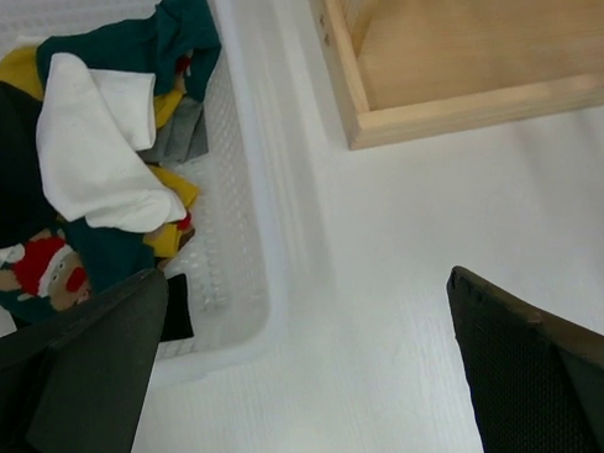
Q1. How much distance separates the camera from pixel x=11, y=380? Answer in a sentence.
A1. From where the picture was taken, pixel x=11, y=380 is about 7.4 cm away.

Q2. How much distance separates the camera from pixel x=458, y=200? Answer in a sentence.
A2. From where the picture was taken, pixel x=458, y=200 is about 46.8 cm away.

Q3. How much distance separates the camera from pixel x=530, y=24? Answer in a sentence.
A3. From where the picture was taken, pixel x=530, y=24 is about 51.9 cm away.

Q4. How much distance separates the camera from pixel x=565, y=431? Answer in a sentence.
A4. From where the picture was taken, pixel x=565, y=431 is about 8.2 cm away.

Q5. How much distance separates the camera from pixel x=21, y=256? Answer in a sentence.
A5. From where the picture was taken, pixel x=21, y=256 is about 38.8 cm away.

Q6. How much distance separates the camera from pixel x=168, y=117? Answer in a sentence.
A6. From where the picture was taken, pixel x=168, y=117 is about 42.9 cm away.

